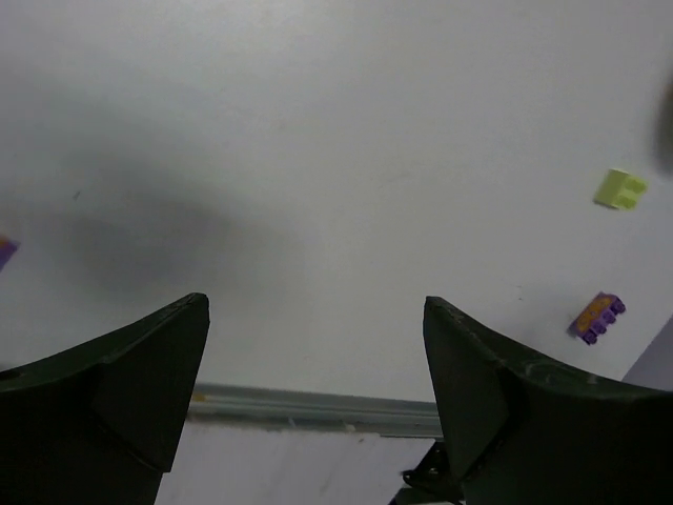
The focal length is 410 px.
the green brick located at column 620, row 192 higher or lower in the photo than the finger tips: Higher
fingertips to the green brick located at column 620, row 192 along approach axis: 21.1cm
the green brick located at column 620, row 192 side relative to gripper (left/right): Right
